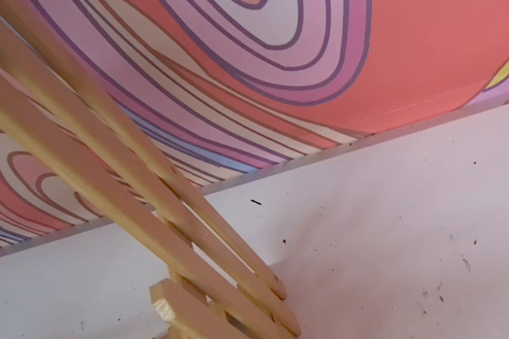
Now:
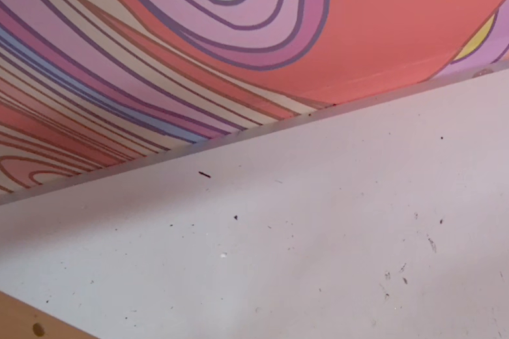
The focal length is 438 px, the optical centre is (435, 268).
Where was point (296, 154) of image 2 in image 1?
[339, 181]
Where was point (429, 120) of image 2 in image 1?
[462, 147]
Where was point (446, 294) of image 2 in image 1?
[481, 312]
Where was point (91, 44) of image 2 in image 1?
[160, 89]
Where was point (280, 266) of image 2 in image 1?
[325, 286]
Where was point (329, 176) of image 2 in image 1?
[369, 202]
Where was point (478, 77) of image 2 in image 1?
out of view
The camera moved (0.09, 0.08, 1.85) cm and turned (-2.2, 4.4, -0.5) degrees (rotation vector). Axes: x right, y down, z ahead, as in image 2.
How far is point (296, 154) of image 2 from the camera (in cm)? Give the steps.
Match in image 1: (339, 181)
Lens distortion: small, but non-square pixels can throw off triangulation
Depth by eye: about 40.9 cm
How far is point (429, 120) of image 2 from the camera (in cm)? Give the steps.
Match in image 1: (462, 147)
Lens distortion: small, but non-square pixels can throw off triangulation
Depth by eye: about 40.4 cm
